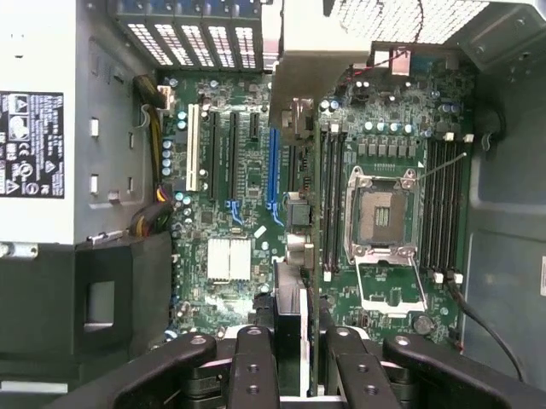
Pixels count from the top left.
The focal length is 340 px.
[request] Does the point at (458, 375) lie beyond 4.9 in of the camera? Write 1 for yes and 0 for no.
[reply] 0
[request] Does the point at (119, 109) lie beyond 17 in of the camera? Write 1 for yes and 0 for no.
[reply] 0
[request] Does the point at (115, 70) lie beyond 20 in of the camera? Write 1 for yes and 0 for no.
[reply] 0
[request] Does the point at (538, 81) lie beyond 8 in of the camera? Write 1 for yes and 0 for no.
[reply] 1
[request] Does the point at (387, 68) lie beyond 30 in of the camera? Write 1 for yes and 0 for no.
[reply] 0
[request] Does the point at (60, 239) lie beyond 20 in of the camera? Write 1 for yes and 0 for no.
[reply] 0
